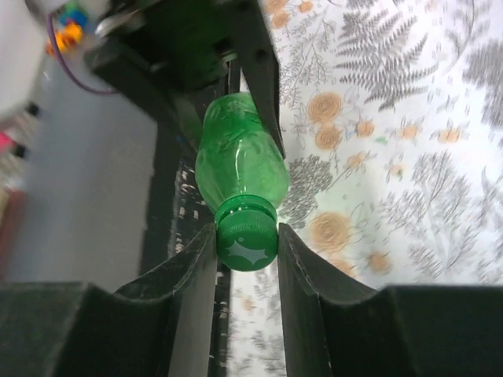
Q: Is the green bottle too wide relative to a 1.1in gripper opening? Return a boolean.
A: True
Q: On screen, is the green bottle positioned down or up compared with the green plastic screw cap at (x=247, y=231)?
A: up
